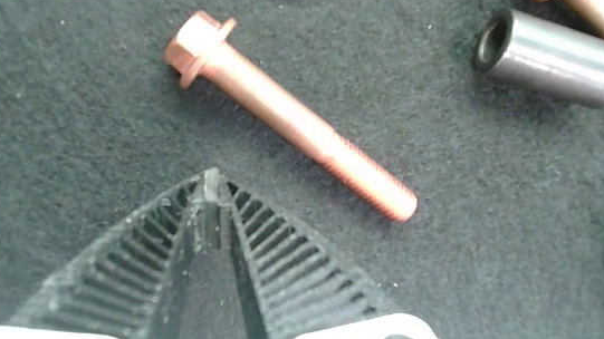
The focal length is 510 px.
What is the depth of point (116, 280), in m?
0.088
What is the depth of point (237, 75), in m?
0.115
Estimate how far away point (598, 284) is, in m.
0.136
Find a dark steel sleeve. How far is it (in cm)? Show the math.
Location: (526, 50)
Endpoints: (543, 91), (564, 27)
Span in pixels = √((564 - 543)² + (91 - 27)²) = 67 px
Actual span ≈ 1.6 cm
Distance from the camera = focal length · actual span / span in pixels = 510 · 1.6 / 67 = 12.2 cm
